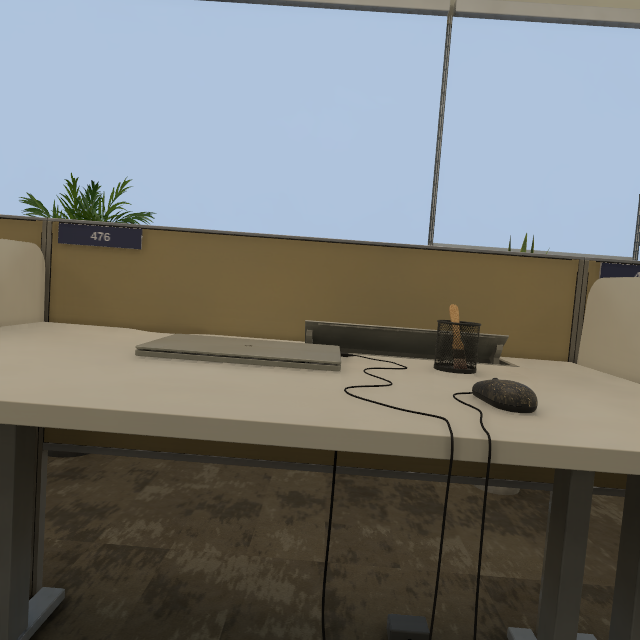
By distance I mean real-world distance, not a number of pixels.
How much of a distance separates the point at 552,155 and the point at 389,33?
1.067m

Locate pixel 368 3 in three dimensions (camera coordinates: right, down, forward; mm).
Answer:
(248, -1616, 2679)

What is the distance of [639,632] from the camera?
1.117 meters

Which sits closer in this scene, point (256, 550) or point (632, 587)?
point (632, 587)

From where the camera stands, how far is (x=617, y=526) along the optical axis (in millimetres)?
2136

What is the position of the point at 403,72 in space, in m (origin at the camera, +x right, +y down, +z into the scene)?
(0.438, -1.298, 2.751)

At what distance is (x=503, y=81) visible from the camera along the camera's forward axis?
2.742 metres

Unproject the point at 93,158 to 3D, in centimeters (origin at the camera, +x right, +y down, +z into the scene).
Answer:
(-121.7, -86.7, 281.7)

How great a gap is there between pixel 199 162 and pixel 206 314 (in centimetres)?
171.0

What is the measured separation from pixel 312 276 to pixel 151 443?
60.8 centimetres

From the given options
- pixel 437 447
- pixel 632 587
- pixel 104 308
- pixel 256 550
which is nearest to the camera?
pixel 437 447

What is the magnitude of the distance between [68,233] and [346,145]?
1785 mm

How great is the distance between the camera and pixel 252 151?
2795mm

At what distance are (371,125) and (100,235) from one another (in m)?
1.846

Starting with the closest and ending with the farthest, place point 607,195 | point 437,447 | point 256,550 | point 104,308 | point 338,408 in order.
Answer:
1. point 437,447
2. point 338,408
3. point 104,308
4. point 256,550
5. point 607,195

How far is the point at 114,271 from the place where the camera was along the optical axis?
4.429 feet

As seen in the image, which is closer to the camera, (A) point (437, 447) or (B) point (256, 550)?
(A) point (437, 447)

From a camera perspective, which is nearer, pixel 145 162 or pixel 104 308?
pixel 104 308

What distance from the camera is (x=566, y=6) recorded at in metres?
2.657

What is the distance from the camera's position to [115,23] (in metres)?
2.770

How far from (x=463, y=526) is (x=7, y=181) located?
9.328ft

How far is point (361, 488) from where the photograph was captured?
2339 millimetres

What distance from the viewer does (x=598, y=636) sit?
4.636ft
